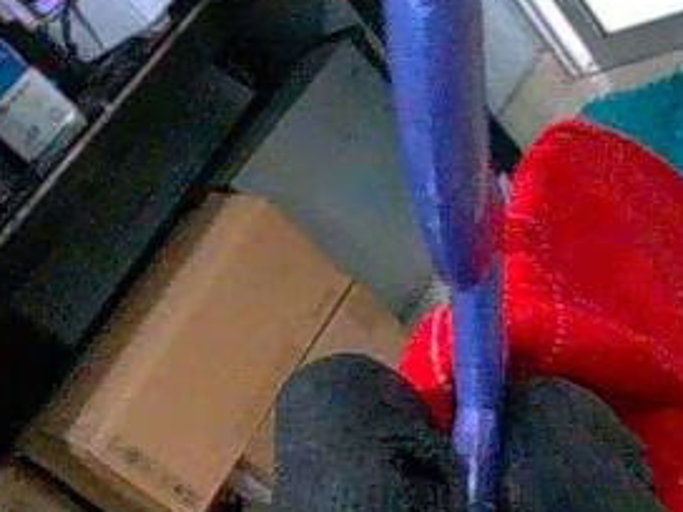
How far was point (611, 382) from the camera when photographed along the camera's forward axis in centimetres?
10.3

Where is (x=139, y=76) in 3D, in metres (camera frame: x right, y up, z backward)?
(-0.254, 0.225, -1.306)

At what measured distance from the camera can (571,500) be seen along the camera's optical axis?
0.232 ft

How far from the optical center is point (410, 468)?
0.237ft

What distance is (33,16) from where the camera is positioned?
4.940 ft

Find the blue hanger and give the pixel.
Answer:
[435,99]

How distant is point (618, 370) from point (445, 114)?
0.152 ft

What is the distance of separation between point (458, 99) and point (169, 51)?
1298 millimetres

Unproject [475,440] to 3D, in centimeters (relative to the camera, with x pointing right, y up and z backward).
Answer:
(1.1, -1.5, -8.2)

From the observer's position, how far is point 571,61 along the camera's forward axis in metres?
1.73

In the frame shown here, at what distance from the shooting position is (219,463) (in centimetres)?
135.7

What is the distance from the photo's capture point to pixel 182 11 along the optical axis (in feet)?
4.39

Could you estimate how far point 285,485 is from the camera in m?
0.07
